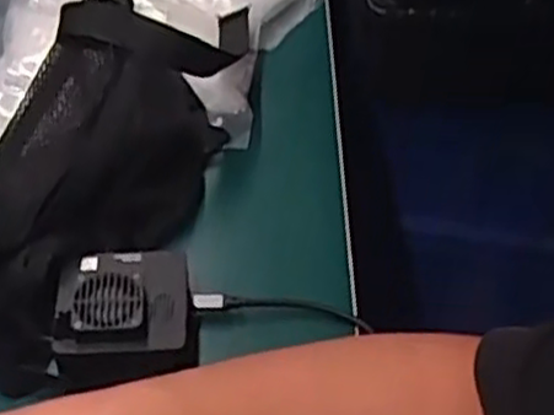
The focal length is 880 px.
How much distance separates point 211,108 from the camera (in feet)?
2.01

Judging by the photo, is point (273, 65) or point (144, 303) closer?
point (144, 303)

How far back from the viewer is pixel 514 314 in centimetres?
129.5

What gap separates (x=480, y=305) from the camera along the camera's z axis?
1270 millimetres

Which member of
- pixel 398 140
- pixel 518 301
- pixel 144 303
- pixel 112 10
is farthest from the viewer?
pixel 518 301

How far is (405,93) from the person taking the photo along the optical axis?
975 millimetres

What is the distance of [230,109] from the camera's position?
0.62m

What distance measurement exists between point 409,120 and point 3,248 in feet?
2.09

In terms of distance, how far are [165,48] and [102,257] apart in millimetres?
143

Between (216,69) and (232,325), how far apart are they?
17.6 cm

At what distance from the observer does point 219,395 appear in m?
0.35

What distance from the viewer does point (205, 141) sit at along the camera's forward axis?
60.3 centimetres

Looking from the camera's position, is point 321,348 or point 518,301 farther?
point 518,301

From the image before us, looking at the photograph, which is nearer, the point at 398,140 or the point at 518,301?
the point at 398,140

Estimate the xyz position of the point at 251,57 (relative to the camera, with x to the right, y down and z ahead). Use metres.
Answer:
(-0.019, -0.108, 0.636)

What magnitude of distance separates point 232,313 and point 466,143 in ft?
2.13

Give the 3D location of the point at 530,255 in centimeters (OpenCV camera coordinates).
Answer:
(32.4, 6.3, 115.8)

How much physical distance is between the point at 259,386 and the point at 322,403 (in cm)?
2.8

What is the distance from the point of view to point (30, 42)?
62.7cm

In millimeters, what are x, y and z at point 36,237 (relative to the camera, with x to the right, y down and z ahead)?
(-140, 17, 500)

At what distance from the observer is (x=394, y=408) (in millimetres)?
383

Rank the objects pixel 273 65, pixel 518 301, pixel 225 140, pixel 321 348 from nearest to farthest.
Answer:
1. pixel 321 348
2. pixel 225 140
3. pixel 273 65
4. pixel 518 301

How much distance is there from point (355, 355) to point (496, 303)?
90.5cm
